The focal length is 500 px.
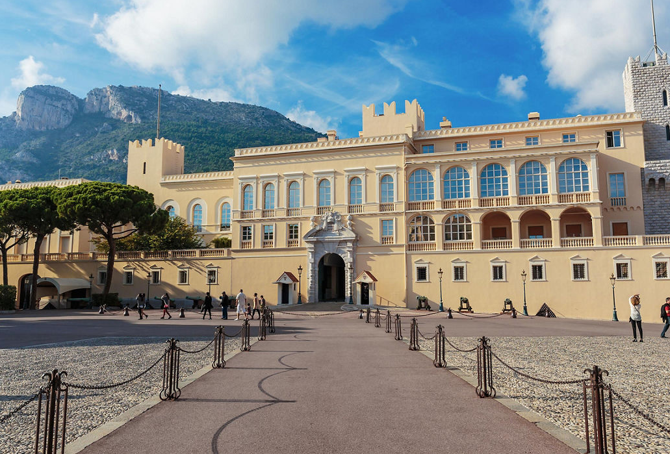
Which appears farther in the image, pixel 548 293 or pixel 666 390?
pixel 548 293

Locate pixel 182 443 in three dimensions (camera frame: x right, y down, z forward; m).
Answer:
(-1.93, 2.74, 6.45)

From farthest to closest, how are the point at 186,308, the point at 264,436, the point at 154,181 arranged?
the point at 154,181 > the point at 186,308 > the point at 264,436

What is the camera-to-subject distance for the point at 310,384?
10.2 metres

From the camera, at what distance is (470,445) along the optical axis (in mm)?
6286

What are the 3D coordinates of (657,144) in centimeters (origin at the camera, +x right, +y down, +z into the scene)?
(2710, -693, 4165)

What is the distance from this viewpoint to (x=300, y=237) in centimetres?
4358

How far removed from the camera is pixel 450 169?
40.6 m

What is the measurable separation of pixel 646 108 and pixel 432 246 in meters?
22.3

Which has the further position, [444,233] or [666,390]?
[444,233]

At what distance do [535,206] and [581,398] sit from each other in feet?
102

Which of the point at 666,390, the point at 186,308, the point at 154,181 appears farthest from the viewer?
the point at 154,181

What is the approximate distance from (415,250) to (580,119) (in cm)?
1763

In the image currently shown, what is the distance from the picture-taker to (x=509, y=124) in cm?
4301

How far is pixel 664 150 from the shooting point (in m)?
41.5

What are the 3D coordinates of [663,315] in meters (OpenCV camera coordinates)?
(13.16, 3.57, 20.04)

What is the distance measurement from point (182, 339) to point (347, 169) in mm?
26885

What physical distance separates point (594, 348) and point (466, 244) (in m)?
22.6

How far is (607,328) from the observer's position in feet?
85.4

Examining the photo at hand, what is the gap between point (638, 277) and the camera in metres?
34.4

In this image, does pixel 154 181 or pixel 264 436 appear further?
pixel 154 181

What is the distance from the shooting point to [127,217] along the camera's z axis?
142ft

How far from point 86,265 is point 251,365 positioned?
42092 mm
